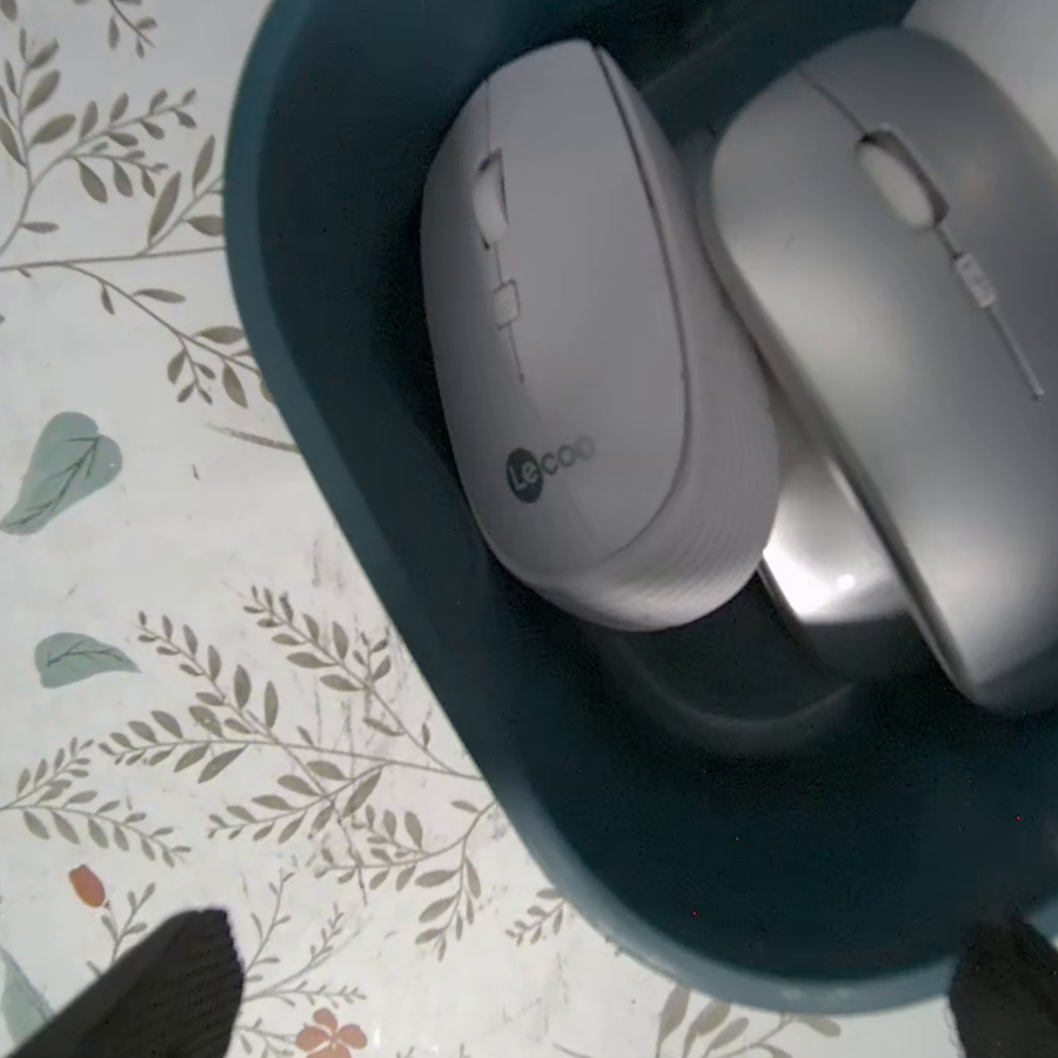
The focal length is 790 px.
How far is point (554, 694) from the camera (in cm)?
14.2
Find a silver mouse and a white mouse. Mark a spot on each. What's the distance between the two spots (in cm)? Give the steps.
Silver mouse: pixel (915, 258), depth ~ 11.8 cm
White mouse: pixel (594, 355), depth ~ 12.2 cm
Offset across the image ~ 5.0 cm
Depth offset = 12.2 - 11.8 = 0.4 cm
Straight-line distance = sqrt(offset across the image**2 + depth offset**2) = sqrt(5.0**2 + 0.4**2) = 5.0 cm
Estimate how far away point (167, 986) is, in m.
0.083
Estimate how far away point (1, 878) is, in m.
0.179
